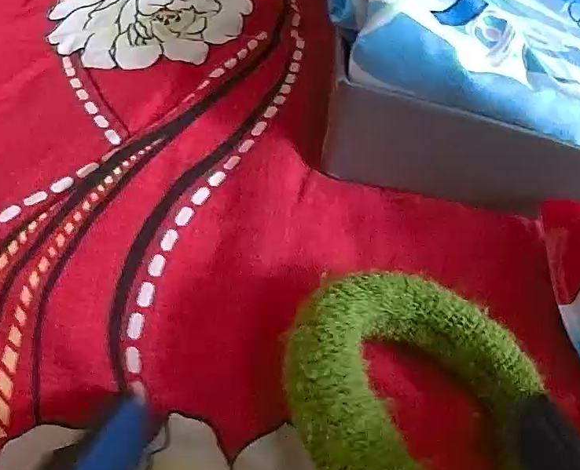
> Distance from camera to pixel (438, 229) minus distance to pixel (234, 292): what is it?
2.6 cm.
> Pixel (68, 205) or pixel (521, 256), farther from camera?
(a) pixel (68, 205)
(b) pixel (521, 256)
b
> Which has more distance from the camera: pixel (262, 106) or pixel (180, 256)?
(a) pixel (180, 256)
(b) pixel (262, 106)
b
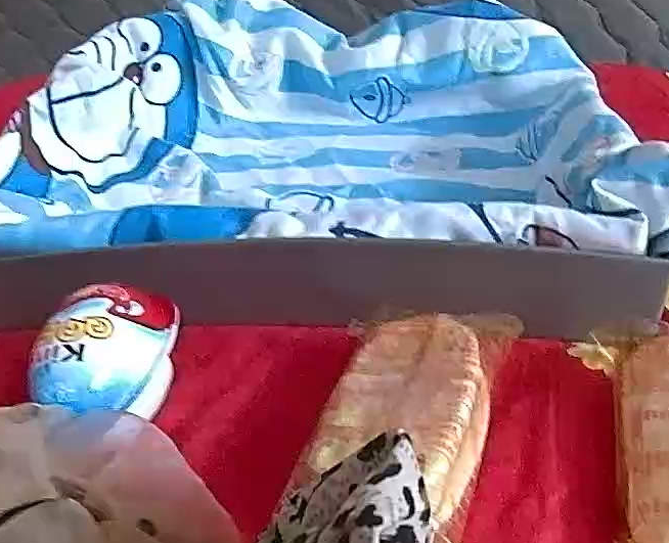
> Distance from camera to pixel (320, 88) minus distance to pixel (73, 439): what is it?
(a) 13.6 cm
(b) 24.2 cm
(c) 43.3 cm
b
> Pixel (216, 75) or pixel (477, 316), farther from camera?
(a) pixel (477, 316)
(b) pixel (216, 75)
b
> Which has more distance from the camera: pixel (626, 169) or pixel (257, 78)?
(a) pixel (257, 78)
(b) pixel (626, 169)
a
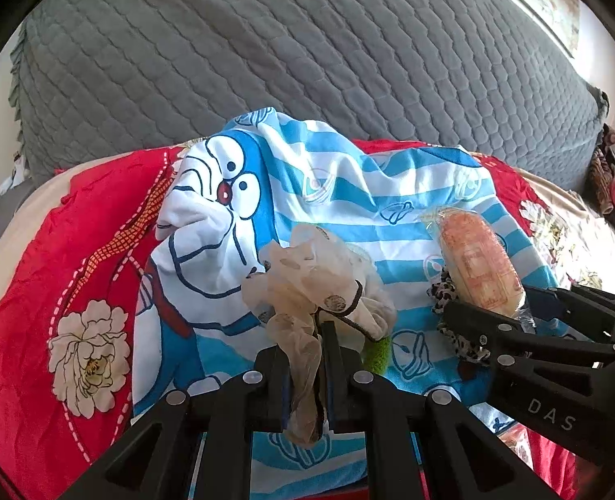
> Distance from camera to pixel (404, 202) minus distance to pixel (158, 418): what is it?
(a) 4.3 cm
(b) 8.2 cm
(c) 15.7 cm
(d) 2.2 cm
c
> Pixel (306, 51) or pixel (339, 138), farther from camera?
(a) pixel (306, 51)
(b) pixel (339, 138)
a
> Which has more distance from the camera: pixel (249, 377) or pixel (127, 267)?
(a) pixel (127, 267)
(b) pixel (249, 377)
a
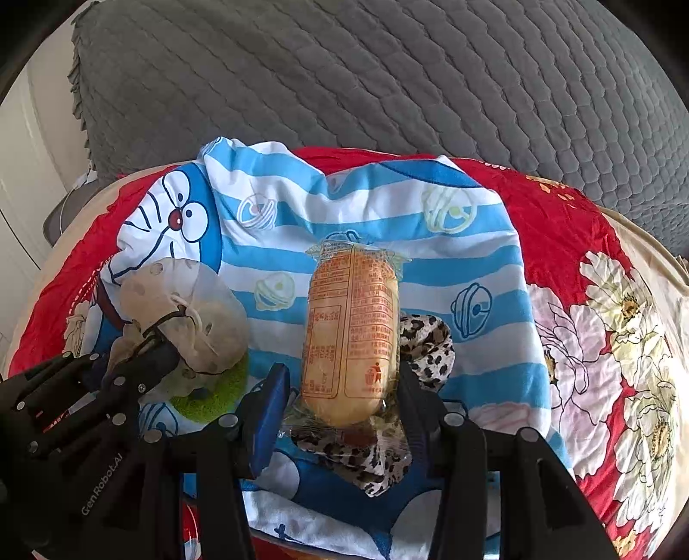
> Distance from camera to pixel (328, 80) minus distance to pixel (496, 371): what is it?
(a) 18.0 cm
(b) 28.0 cm
(c) 43.6 cm
a
> Pixel (355, 408) or pixel (321, 307), farther from camera?
(a) pixel (321, 307)
(b) pixel (355, 408)
a
> Which has more distance from the camera: pixel (178, 122) or pixel (117, 321)?
(a) pixel (178, 122)
(b) pixel (117, 321)
a
